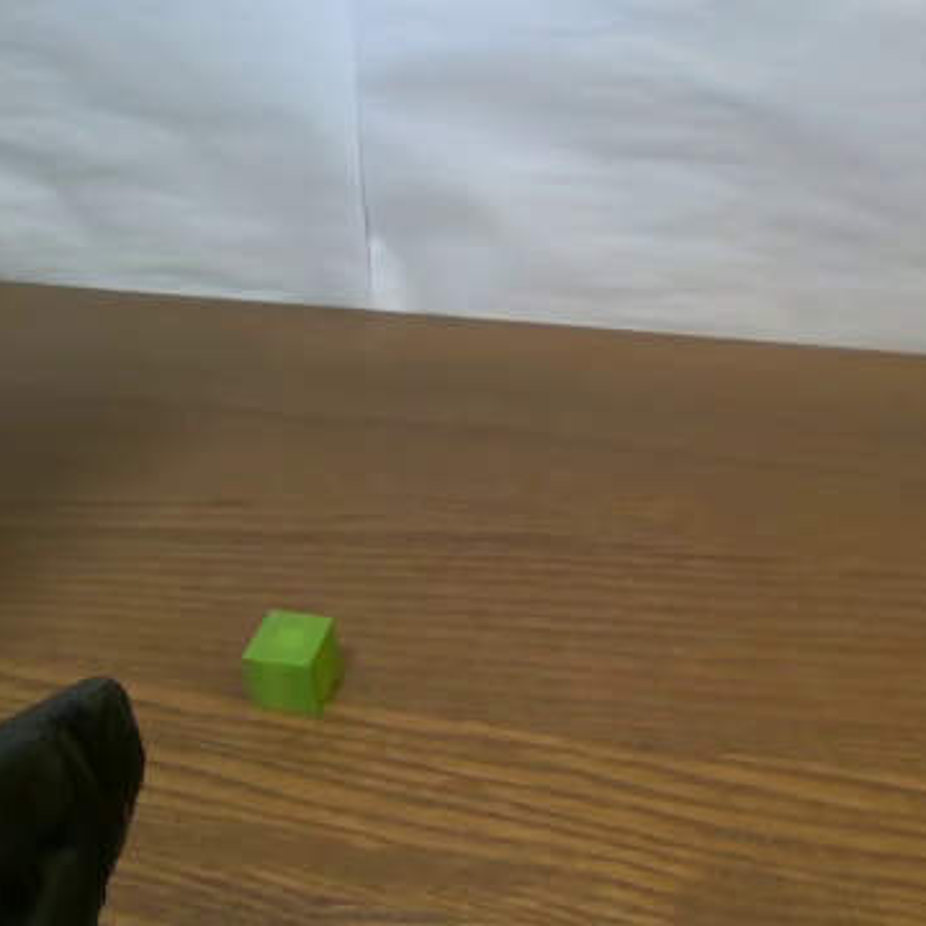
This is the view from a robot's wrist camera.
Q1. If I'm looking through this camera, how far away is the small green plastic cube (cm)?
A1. 30.5 cm

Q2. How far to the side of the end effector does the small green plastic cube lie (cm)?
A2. left by 9.6 cm

